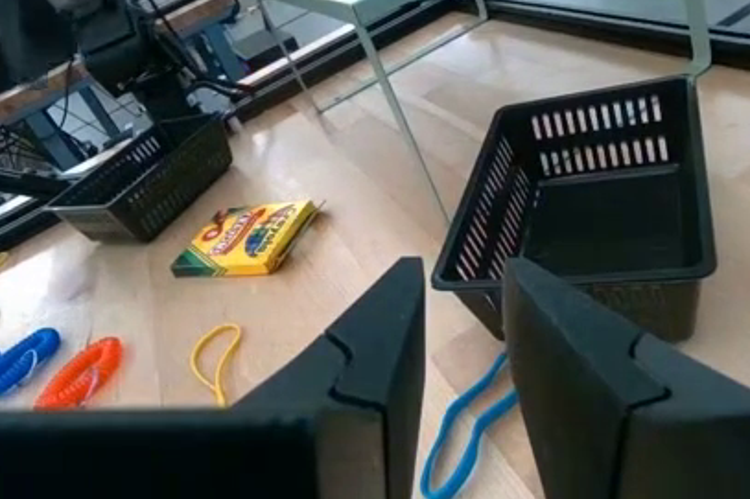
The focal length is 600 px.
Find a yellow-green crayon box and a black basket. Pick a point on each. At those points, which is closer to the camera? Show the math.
Yellow-green crayon box: at (242, 243), depth ≈ 44.2 cm
Black basket: at (586, 188), depth ≈ 35.8 cm
Compare the depths: 35.8 < 44.2
Closer: black basket
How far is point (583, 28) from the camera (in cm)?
54.8
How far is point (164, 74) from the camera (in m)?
0.652
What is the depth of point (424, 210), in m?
0.410
